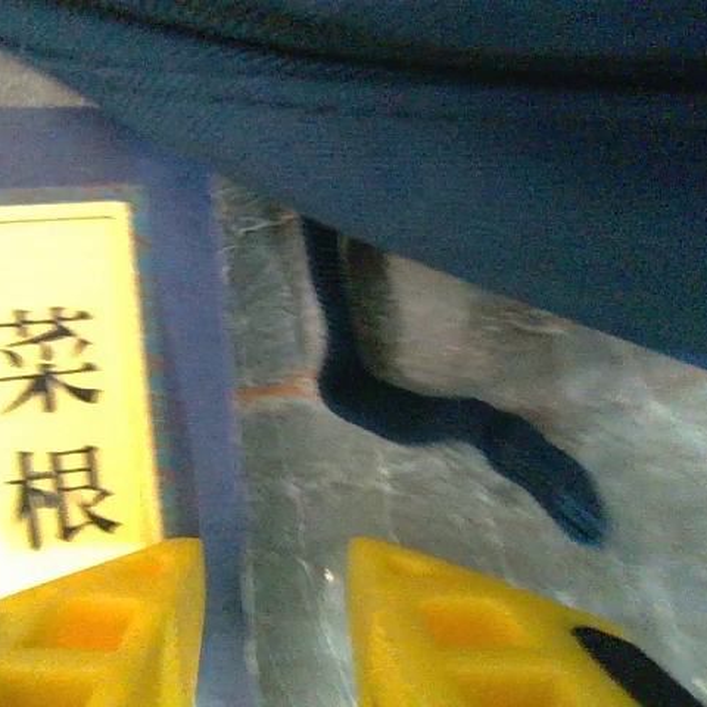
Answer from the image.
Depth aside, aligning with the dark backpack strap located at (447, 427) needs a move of 28 mm right and 18 mm up.
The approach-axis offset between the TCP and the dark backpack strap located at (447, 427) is 13 mm.
